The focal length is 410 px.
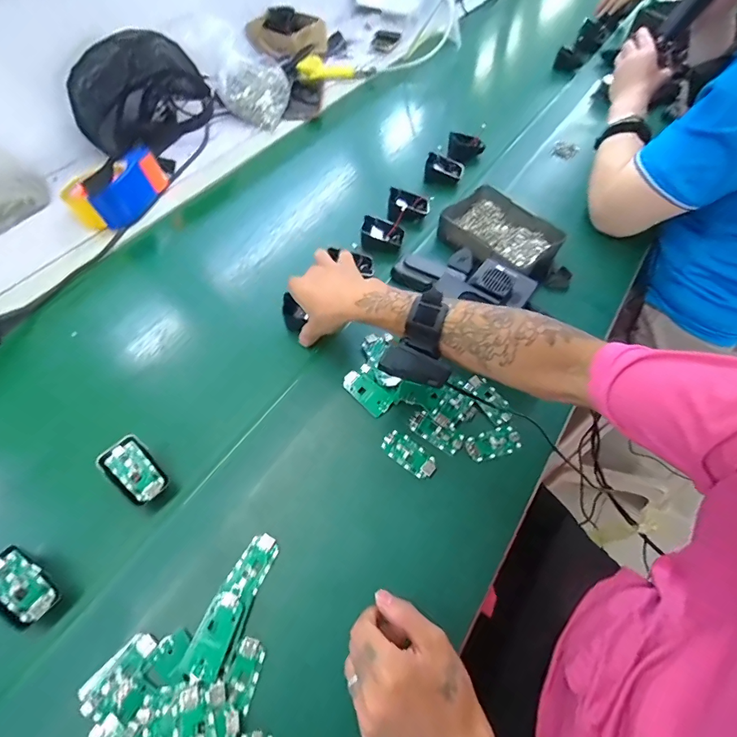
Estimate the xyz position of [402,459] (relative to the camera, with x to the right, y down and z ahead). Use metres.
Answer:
(0.038, 0.101, 0.454)

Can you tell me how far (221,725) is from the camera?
32.2 cm

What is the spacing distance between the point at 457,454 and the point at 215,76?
89.9 centimetres

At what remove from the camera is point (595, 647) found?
1.364ft

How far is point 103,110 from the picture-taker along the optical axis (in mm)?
740

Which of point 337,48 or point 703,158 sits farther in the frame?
point 337,48

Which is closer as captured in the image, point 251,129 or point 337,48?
point 251,129

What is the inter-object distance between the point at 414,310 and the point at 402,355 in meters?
0.047

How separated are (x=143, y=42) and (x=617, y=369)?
915 millimetres

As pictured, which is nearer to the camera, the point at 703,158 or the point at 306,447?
the point at 306,447

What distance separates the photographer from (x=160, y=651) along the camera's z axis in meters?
0.352

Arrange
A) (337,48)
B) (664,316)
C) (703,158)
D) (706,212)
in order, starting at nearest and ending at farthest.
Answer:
(703,158), (706,212), (664,316), (337,48)

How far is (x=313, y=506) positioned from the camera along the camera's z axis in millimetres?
418

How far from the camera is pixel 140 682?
34.0cm

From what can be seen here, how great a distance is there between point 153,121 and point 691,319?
1067 millimetres

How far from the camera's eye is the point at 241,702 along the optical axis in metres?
0.337

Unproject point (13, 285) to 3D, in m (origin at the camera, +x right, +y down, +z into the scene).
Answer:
(-0.508, -0.119, 0.584)

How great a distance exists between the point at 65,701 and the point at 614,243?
3.610 ft

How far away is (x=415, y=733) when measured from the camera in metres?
0.297

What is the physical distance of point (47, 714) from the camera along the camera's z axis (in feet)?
1.883

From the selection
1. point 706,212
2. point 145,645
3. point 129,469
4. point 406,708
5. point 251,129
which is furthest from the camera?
point 251,129

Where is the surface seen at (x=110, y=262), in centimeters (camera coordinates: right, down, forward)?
(-44.0, -18.1, 69.7)

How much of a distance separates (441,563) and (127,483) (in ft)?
1.083
